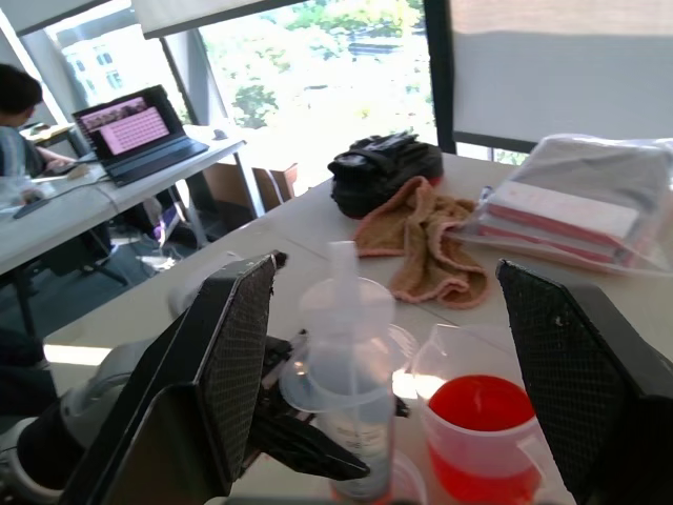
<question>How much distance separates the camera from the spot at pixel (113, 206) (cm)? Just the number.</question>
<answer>122.8</answer>
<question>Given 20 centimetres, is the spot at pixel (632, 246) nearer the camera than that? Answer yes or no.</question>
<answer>no</answer>
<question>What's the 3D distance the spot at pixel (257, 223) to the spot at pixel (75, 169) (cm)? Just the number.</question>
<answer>112.2</answer>
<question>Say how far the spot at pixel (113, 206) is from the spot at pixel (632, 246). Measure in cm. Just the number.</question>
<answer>126.5</answer>
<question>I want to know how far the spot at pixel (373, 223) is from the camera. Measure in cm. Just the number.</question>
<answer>68.9</answer>
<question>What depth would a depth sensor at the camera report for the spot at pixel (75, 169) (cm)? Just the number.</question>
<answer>153.4</answer>
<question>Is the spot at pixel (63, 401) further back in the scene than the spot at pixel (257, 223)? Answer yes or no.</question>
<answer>no</answer>
